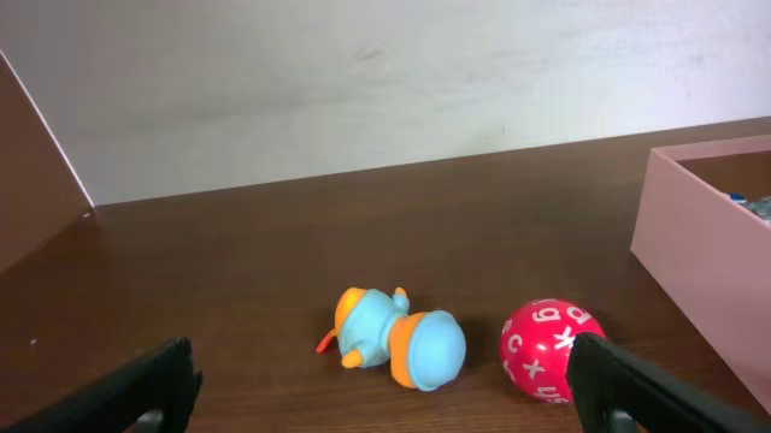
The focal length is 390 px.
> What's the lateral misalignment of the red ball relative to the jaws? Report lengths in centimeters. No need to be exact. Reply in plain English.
9 cm to the right, approximately.
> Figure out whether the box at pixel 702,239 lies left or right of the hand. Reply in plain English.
Looks like right.
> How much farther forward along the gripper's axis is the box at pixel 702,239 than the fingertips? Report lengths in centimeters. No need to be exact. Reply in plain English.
Estimated 15 cm.
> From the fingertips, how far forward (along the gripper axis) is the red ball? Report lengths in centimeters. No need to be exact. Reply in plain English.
The red ball: 11 cm.
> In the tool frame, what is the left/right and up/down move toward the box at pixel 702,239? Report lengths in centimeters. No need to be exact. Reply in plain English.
Move 21 cm to the right and 5 cm down.
